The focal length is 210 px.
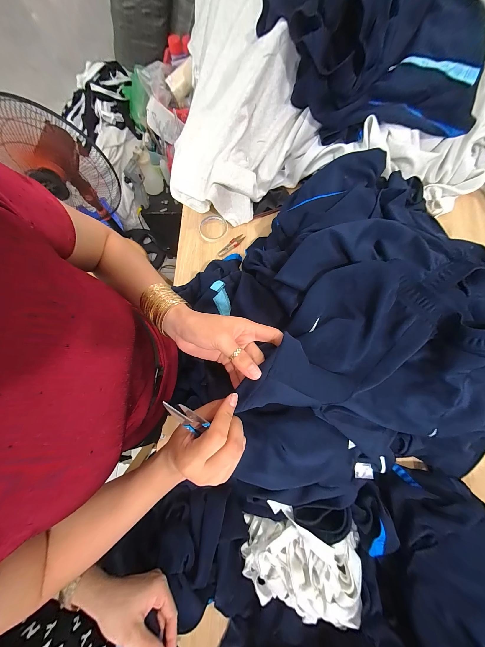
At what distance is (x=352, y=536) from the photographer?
0.396 metres

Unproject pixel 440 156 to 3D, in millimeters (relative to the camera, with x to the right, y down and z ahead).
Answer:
(550, -464, 575)

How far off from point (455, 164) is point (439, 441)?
762 mm

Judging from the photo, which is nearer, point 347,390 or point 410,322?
point 347,390

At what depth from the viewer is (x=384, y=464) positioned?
0.425 meters

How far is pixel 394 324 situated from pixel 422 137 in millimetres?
572

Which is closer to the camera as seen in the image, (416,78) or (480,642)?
(480,642)

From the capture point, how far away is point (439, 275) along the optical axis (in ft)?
1.183

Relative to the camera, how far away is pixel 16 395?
0.147m

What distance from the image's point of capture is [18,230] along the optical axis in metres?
0.155

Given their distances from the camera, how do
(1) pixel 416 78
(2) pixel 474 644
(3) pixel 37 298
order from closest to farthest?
1. (3) pixel 37 298
2. (2) pixel 474 644
3. (1) pixel 416 78

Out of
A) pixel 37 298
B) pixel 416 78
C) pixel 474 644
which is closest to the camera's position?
pixel 37 298

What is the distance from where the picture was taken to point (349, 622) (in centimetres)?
34.7

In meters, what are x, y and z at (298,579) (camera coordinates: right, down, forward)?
(0.095, 0.436, 0.352)

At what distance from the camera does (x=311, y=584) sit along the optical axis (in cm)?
34.0

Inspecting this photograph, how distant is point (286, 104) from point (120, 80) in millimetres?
1337

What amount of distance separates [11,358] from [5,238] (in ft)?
0.285

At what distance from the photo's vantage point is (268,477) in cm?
37.7

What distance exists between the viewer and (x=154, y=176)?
1.018 m

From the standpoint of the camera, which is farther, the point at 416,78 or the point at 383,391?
the point at 416,78

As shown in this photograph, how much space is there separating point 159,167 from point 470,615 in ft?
5.167

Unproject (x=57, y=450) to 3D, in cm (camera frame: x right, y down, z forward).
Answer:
(-14.7, 10.1, 16.4)

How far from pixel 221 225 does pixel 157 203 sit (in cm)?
67.2
